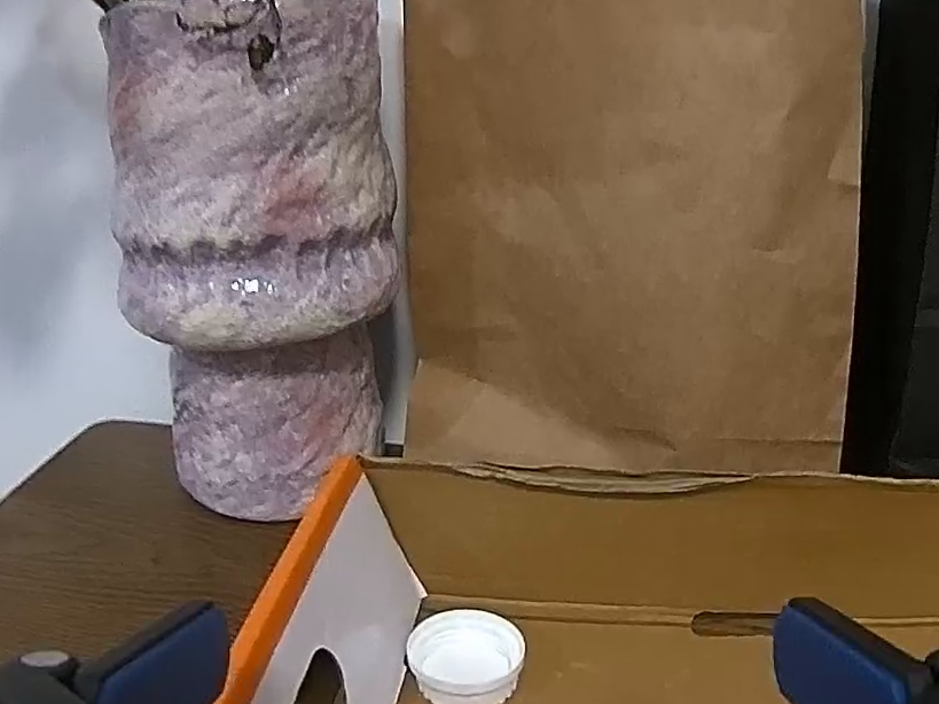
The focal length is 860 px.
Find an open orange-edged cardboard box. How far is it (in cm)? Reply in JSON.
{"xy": [738, 537], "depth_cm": 31.7}
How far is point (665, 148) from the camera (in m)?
0.347
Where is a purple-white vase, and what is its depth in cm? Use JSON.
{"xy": [250, 250], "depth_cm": 33.4}
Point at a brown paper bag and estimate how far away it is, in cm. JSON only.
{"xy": [627, 203], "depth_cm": 35.7}
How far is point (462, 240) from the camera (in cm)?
39.2
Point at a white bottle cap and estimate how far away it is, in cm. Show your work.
Position in the image: (464, 657)
Opposite edges: (406, 661), (524, 661)
Apparent size = 524 − 406 = 118 px
True size ≈ 4.2 cm
Depth = focal length × true size ÷ apparent size = 860 × 4.2 ÷ 118 = 30.6 cm
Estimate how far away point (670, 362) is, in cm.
37.1
